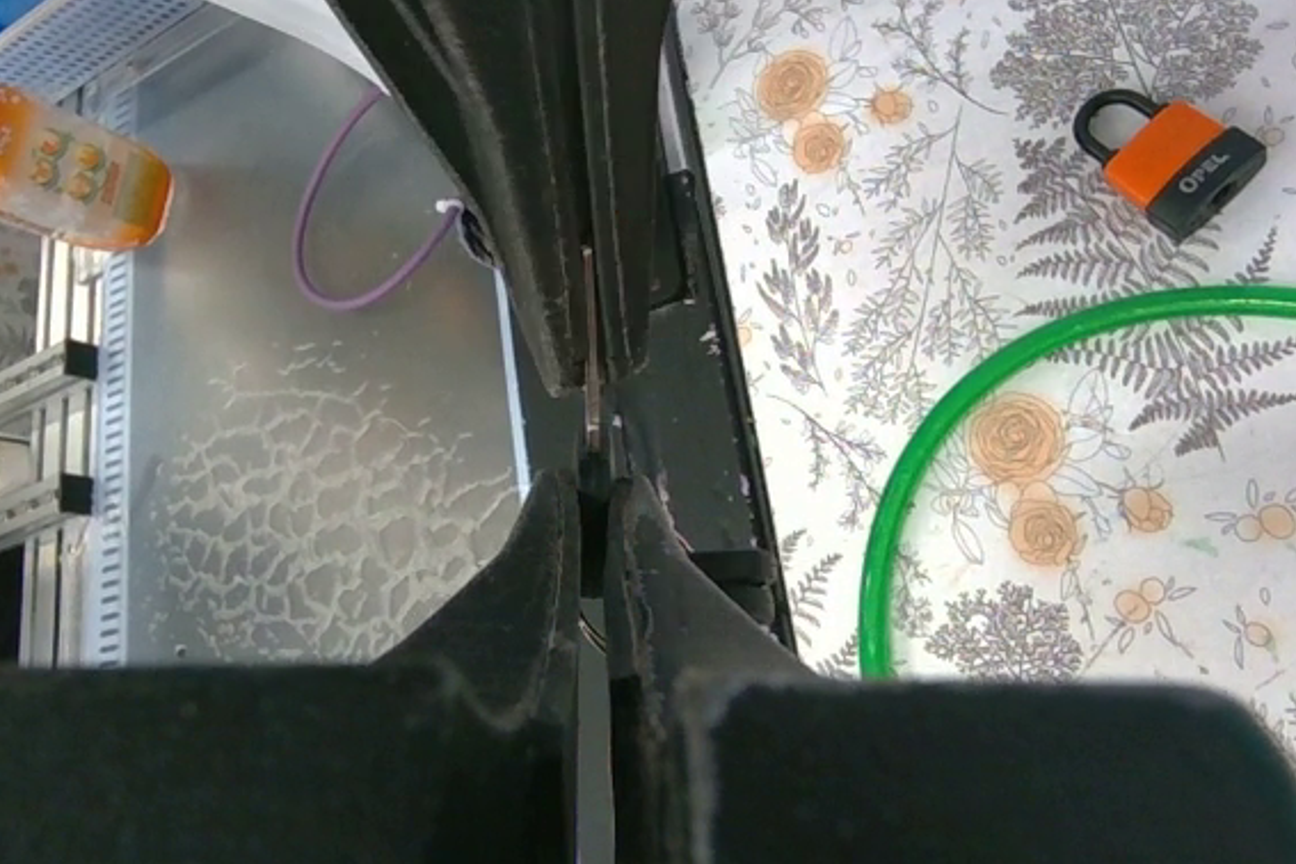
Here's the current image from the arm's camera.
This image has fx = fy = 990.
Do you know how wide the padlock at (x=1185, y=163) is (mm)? It measures about 42 mm.
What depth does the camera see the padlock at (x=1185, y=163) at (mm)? It's 393 mm away.
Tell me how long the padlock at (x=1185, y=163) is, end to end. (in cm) Approximately 7 cm.
